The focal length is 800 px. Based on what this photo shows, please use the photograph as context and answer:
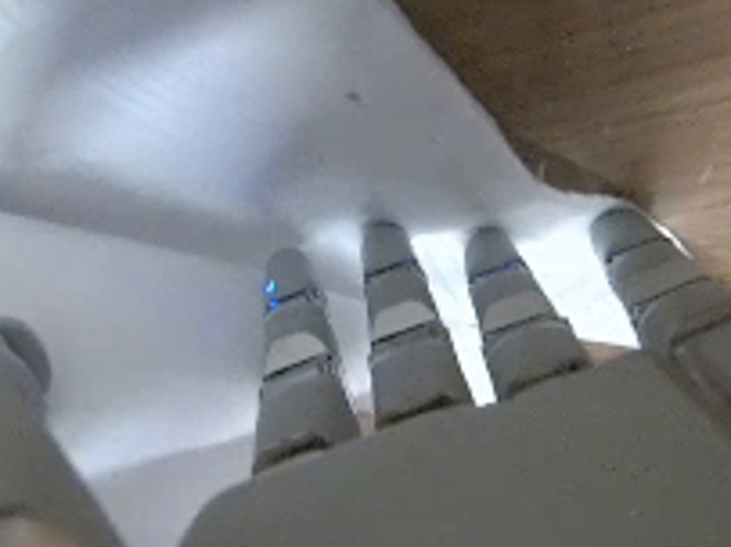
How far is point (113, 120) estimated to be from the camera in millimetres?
149

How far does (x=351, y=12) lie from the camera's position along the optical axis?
0.404 feet

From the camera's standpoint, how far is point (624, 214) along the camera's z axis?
0.537 feet

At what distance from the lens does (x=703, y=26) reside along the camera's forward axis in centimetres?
13.2

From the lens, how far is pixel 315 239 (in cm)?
17.7

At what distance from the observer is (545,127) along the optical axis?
0.513 ft

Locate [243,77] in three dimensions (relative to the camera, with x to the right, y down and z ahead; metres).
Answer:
(-0.022, -0.032, 0.137)

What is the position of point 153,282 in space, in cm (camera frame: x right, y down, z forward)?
(-5.0, 0.2, 18.4)

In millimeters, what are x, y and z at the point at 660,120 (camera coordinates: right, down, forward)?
(55, -27, 154)

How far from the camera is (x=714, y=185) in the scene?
17.4cm

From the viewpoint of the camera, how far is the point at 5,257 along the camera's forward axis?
179 mm

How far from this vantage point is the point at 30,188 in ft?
0.561
